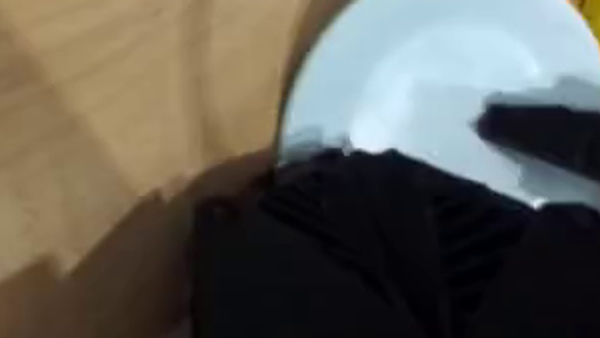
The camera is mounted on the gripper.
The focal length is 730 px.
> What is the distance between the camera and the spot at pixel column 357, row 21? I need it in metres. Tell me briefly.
About 0.197 metres from the camera.
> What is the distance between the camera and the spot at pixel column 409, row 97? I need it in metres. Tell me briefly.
About 0.209 metres from the camera.
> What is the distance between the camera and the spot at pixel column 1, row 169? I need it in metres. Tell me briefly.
About 0.116 metres from the camera.
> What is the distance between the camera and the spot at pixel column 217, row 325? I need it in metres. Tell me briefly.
About 0.133 metres from the camera.
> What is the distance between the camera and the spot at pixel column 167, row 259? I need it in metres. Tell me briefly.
About 0.163 metres from the camera.
